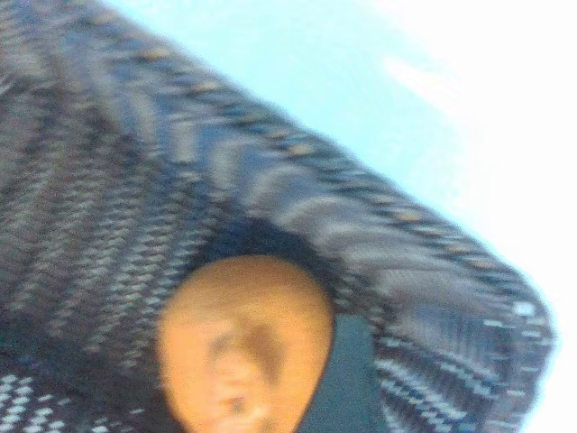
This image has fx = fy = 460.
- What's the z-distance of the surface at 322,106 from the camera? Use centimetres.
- 20.4 centimetres
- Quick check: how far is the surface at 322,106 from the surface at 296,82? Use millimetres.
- 16 millimetres
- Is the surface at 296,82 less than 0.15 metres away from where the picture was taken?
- no
